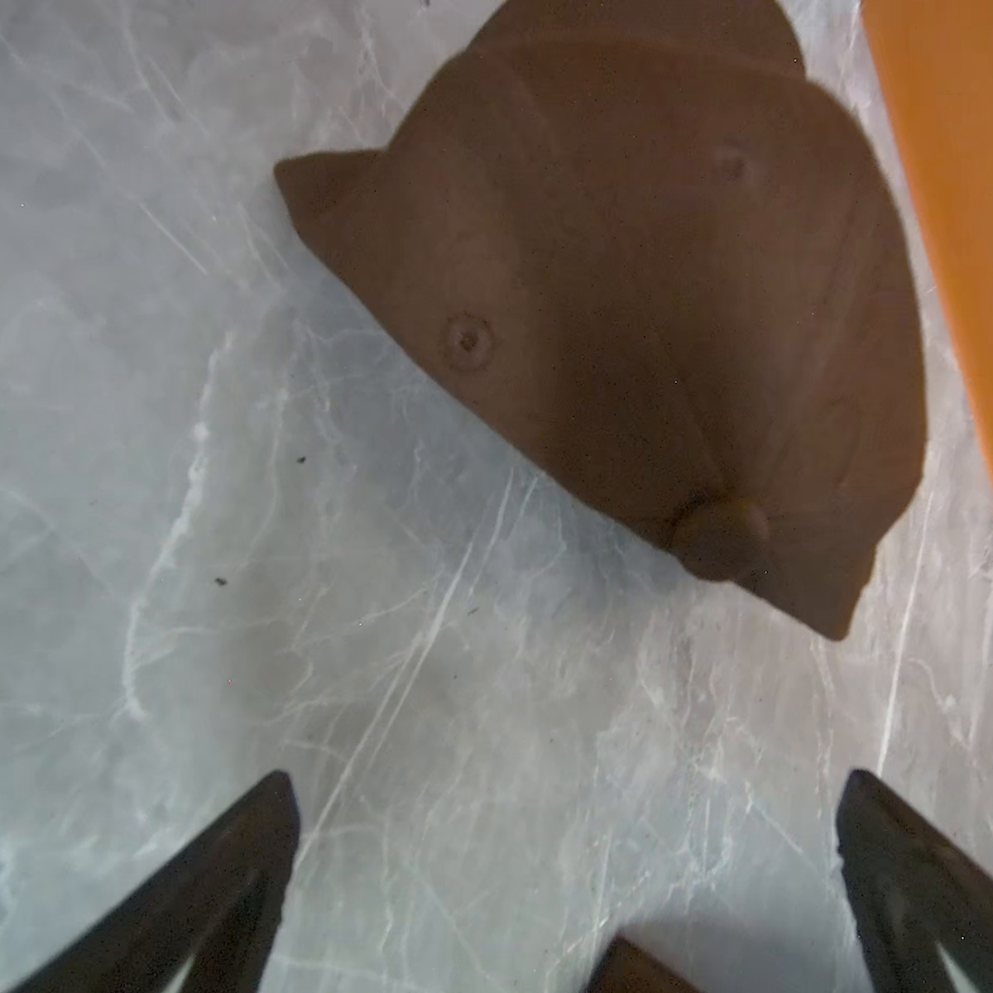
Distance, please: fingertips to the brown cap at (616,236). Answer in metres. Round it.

0.09

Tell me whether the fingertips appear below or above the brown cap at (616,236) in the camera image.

below

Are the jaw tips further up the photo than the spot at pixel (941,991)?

yes

